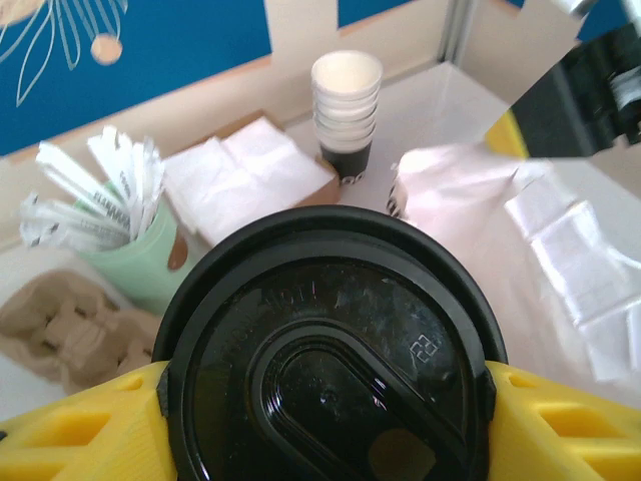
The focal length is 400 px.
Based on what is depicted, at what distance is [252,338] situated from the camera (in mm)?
88

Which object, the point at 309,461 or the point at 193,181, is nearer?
the point at 309,461

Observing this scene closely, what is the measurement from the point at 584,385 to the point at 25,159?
27.19 inches

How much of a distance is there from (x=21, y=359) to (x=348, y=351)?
455 mm

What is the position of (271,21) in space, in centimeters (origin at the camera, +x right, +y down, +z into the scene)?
(-7.5, -33.2, 59.5)

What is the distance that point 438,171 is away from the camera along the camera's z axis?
32.7cm

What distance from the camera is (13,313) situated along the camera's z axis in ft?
1.417

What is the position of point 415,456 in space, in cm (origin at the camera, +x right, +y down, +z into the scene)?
(2.0, 4.6, 8.4)

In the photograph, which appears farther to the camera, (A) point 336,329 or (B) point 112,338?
(B) point 112,338

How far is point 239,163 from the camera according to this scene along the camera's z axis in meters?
0.615

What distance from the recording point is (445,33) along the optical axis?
804mm

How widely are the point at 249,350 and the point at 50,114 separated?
1.928ft

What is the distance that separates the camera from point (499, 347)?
0.093 metres

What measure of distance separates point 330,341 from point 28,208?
408 millimetres

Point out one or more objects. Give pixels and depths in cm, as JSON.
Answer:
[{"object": "takeout coffee", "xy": [326, 331], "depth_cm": 8.7}]

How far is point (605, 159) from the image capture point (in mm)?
654

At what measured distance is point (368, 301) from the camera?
3.53 inches

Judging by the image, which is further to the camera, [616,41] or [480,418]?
[616,41]
